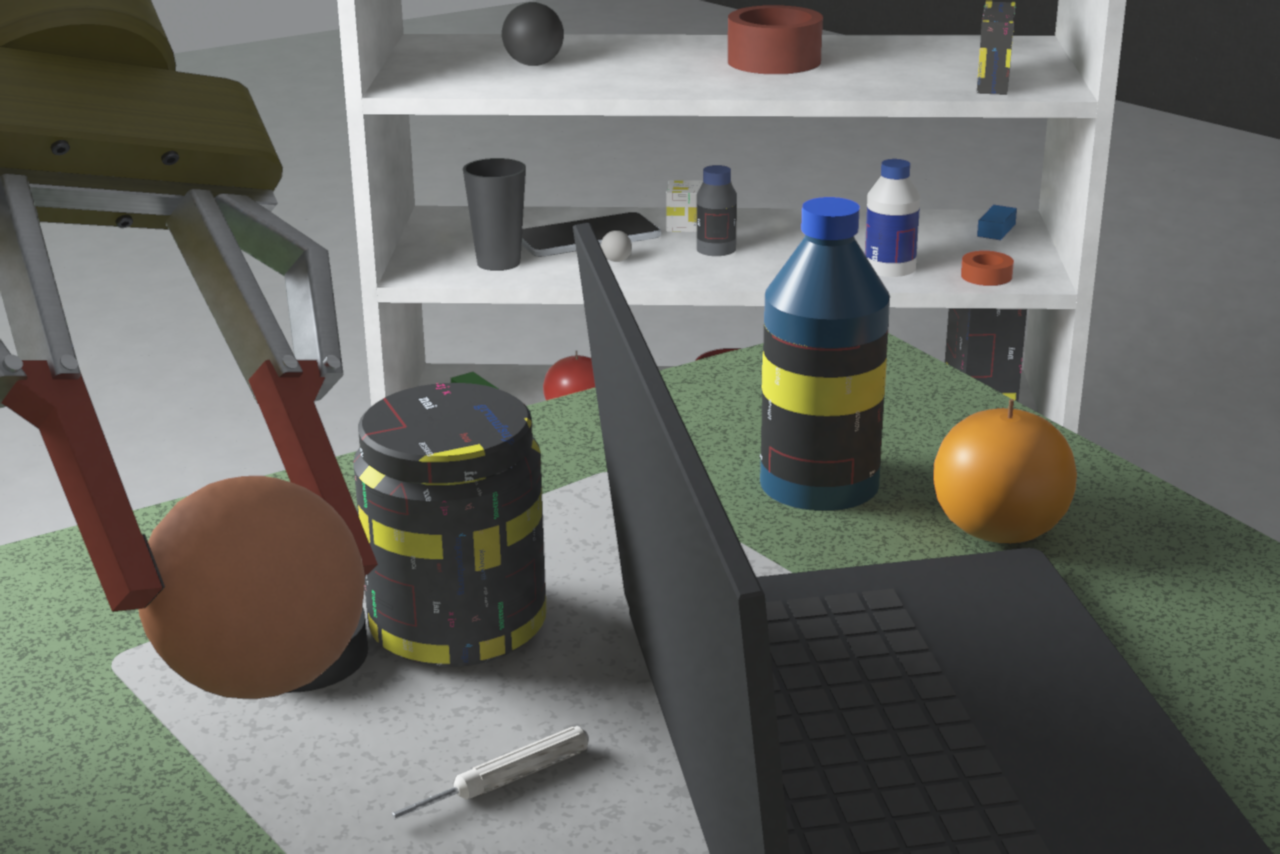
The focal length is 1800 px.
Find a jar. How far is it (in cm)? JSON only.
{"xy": [452, 523], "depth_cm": 81.0}
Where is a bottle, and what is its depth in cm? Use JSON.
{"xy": [824, 367], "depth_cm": 94.6}
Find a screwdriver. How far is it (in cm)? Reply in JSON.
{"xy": [509, 767], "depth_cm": 76.5}
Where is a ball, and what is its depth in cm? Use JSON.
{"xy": [253, 587], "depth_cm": 43.0}
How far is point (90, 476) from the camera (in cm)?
43.9
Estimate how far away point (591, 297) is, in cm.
77.8
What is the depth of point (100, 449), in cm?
44.5
